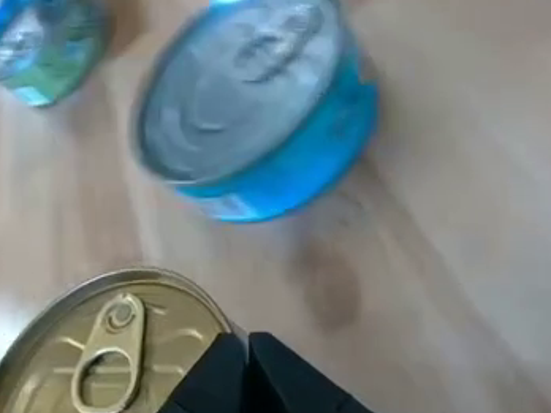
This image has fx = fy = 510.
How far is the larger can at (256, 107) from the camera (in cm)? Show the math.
True size ≈ 7.1 cm
Endpoints: (176, 188), (343, 21)
Size in pixels = √((343 - 176)² + (188 - 21)²) = 236 px
Depth = focal length × true size / size in pixels = 510 × 7.1 / 236 = 15.3 cm
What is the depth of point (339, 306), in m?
0.15
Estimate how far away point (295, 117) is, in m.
0.15
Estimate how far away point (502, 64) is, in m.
0.15
